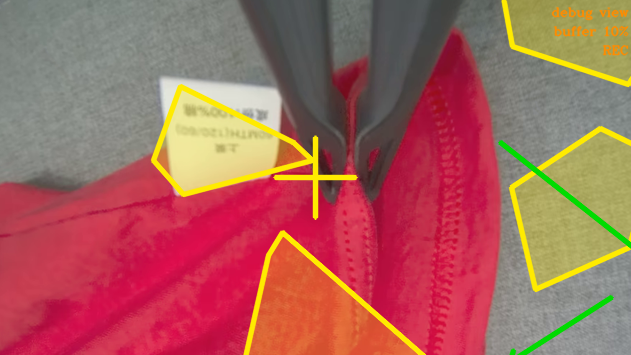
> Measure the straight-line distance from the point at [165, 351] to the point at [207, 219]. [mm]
54 mm.
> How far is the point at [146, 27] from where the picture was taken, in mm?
129 mm.
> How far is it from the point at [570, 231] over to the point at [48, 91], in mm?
187 mm.
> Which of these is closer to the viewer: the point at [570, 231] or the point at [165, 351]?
The point at [570, 231].
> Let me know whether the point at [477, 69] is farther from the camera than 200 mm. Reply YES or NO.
NO.
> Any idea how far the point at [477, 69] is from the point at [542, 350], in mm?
93 mm.
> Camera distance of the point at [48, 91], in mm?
143 mm.
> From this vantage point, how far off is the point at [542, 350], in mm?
102 mm.
